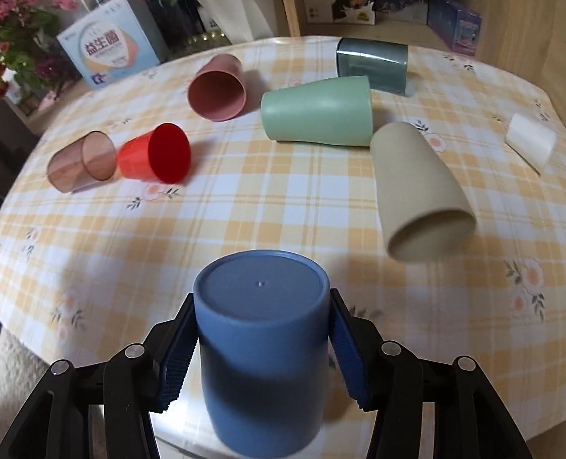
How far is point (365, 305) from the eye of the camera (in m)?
0.189

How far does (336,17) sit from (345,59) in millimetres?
375

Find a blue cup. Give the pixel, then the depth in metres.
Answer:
(261,337), 0.082 metres

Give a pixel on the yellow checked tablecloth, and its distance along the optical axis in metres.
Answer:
(266,207), 0.243 metres

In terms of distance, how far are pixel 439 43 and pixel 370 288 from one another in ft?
2.042

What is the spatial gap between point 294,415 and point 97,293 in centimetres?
23.5

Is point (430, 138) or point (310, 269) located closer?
point (310, 269)

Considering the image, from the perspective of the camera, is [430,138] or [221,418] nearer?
[221,418]

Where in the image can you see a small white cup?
(530,140)

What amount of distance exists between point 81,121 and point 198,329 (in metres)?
0.597

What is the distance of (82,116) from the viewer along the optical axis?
44.5 centimetres

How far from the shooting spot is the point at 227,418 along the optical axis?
0.308ft

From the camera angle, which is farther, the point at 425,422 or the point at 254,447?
the point at 425,422

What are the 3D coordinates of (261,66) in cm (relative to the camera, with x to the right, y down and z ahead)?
(-3.0, -26.7, 37.9)

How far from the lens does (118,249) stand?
244 millimetres

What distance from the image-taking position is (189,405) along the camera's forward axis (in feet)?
0.542

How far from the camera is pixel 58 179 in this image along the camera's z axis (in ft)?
0.872

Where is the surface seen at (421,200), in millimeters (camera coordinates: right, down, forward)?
(86, -18, 150)

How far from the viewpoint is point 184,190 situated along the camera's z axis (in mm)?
268

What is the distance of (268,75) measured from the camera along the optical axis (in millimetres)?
362
